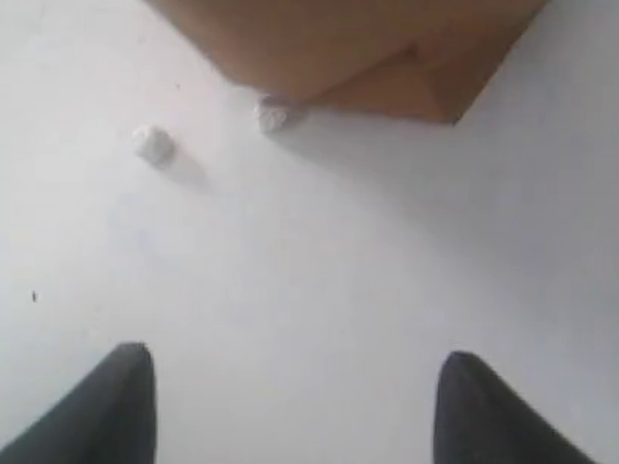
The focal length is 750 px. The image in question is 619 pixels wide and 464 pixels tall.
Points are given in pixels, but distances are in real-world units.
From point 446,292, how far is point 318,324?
0.06 meters

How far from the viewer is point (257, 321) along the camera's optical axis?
34.5cm

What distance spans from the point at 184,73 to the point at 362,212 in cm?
12.4

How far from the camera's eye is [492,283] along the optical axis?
34.8 centimetres

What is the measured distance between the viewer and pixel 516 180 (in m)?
0.37

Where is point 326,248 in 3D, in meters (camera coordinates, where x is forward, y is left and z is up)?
(0.357, -0.008, -0.008)

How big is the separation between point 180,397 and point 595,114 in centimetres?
24.4

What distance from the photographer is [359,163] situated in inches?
14.67

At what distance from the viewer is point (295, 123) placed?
38.3cm

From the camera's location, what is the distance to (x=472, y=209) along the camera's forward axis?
0.36 m

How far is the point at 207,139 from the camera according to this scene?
0.38 m

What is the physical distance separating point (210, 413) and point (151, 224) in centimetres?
9.6

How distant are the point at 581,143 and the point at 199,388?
0.22 m

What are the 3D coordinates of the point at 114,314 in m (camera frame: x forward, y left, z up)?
(0.349, 0.091, -0.038)

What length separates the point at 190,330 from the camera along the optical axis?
345 mm

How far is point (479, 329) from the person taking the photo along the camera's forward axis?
0.34 metres

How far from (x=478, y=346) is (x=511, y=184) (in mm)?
82

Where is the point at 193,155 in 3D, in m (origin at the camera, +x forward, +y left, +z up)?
(0.379, 0.059, 0.039)
